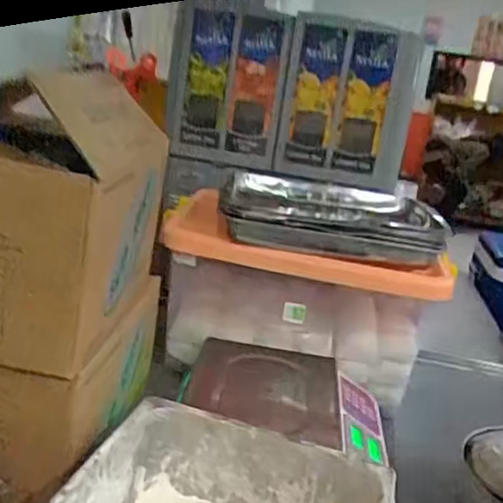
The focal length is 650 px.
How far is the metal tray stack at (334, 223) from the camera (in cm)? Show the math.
Endpoints: (217, 203), (447, 239)
Actual size: about 42.7 cm
Size in the image = sqrt((447 - 217)^2 + (239 - 203)^2) = 233 px
Distance from the camera = focal length * actual size / size in the image = 650 * 42.7 / 233 = 119.1 cm
